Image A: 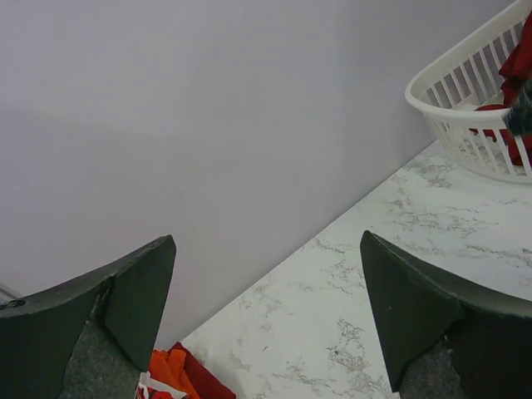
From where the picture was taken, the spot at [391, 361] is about 4.4 inches away.
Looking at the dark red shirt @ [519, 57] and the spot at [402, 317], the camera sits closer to the spot at [402, 317].
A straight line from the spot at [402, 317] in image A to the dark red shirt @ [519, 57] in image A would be 26.3 inches long.
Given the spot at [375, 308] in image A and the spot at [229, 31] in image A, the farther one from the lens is the spot at [229, 31] in image A.
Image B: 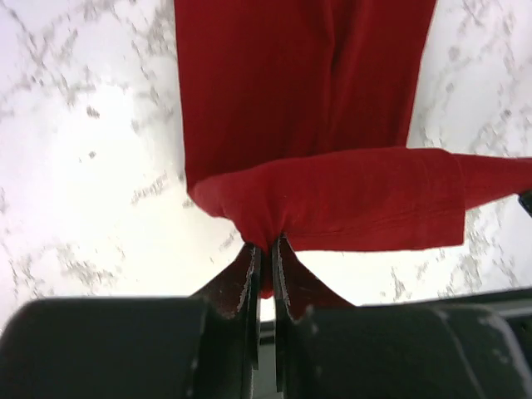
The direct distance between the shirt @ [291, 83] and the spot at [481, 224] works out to 11.5 inches.
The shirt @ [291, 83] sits 10.5 inches from the camera.
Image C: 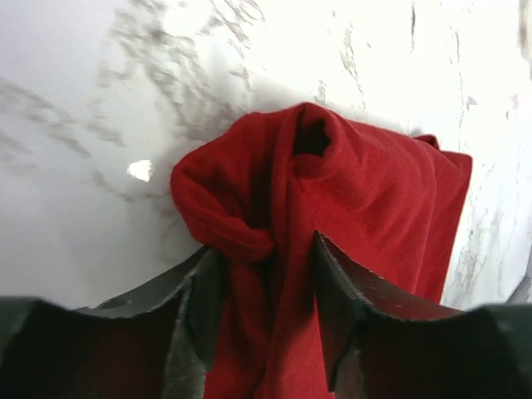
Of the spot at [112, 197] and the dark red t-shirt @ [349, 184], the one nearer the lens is the spot at [112, 197].
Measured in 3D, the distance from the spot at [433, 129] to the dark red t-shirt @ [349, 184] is 6.6 inches.
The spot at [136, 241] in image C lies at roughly 4.9 inches from the camera.
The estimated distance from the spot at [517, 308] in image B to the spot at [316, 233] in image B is 18.0 inches.
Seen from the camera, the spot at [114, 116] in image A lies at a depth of 21.2 inches.
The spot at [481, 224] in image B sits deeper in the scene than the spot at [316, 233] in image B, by 9.1 inches.
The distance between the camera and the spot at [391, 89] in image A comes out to 25.2 inches.
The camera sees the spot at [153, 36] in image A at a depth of 19.9 inches.
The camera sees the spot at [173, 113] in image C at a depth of 4.9 inches.
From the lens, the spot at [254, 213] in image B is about 5.7 inches away.
